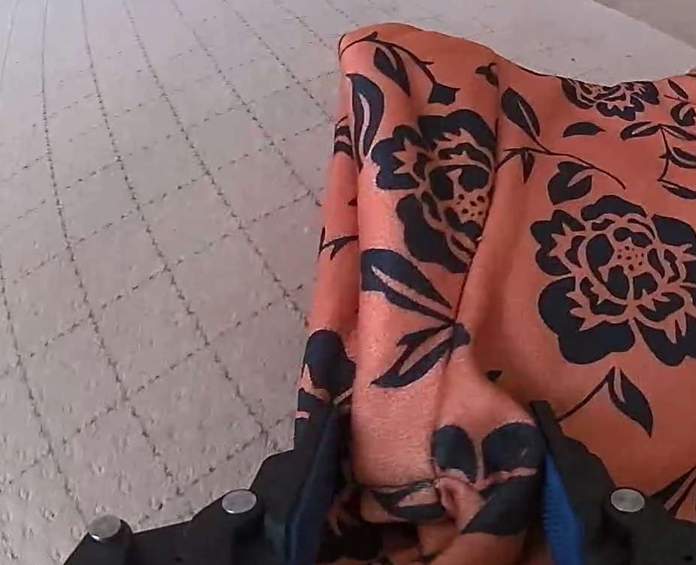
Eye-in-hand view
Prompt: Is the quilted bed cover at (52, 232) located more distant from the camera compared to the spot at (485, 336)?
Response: yes

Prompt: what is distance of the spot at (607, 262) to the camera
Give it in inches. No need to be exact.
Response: 6

